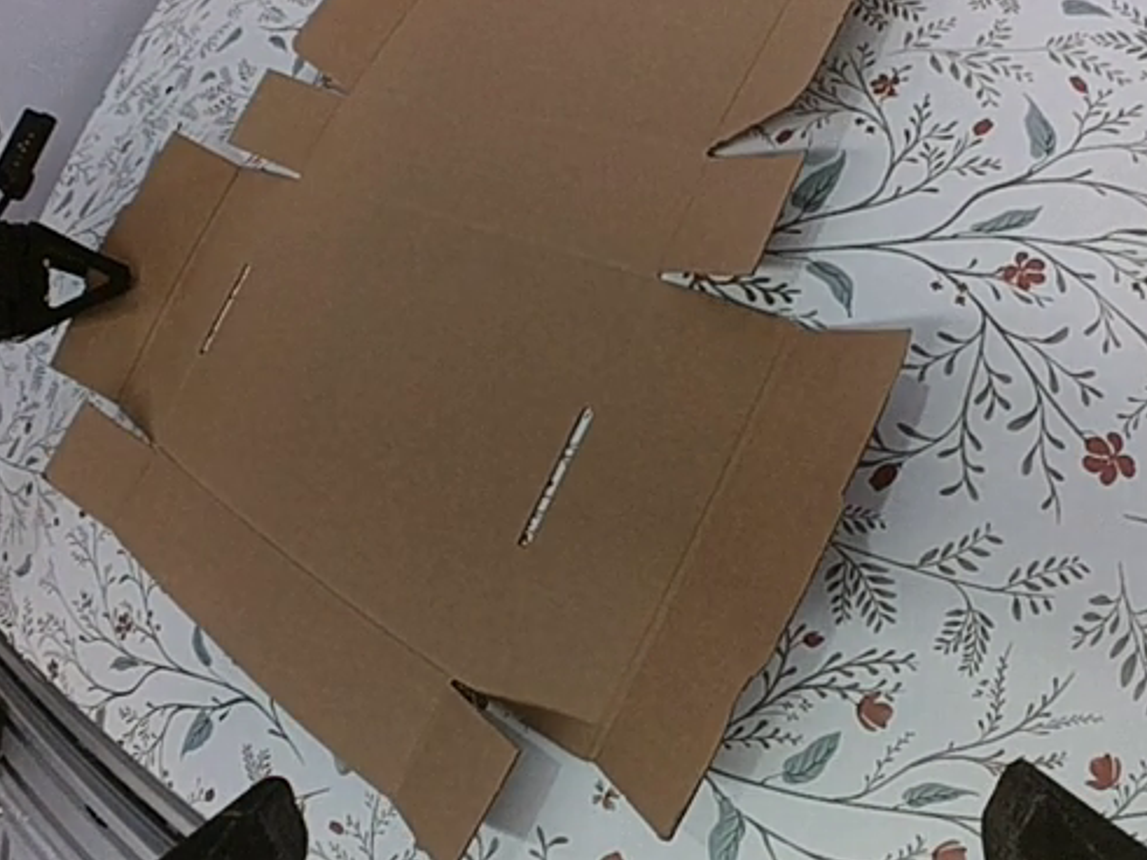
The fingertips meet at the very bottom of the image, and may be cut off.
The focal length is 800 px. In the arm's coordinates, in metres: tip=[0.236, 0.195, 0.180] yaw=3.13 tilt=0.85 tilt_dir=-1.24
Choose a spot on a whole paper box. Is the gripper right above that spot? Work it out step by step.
Whole paper box: at (491, 328)
Where the gripper would land: (829, 741)
Gap right in the image: about -0.131 m
Gap up in the image: about 0.174 m
Image right, in the arm's axes = (cos(yaw), sin(yaw)) = (cos(3.13), sin(3.13)) = (-1.000, 0.012)
Image up, in the arm's axes = (-sin(yaw), cos(yaw)) = (-0.012, -1.000)
Move = gap right * image right + gap up * image up = -0.131 * (-1.000, 0.012) + 0.174 * (-0.012, -1.000) = (0.129, -0.176) m
New position = tip + move = (0.236, 0.195) + (0.129, -0.176) = (0.365, 0.019) m
Distance to move = sqrt(0.129^2 + (-0.176)^2) = 0.218 m
Lined up (within 0.02 m)? 0.218 >= 0.02, so no
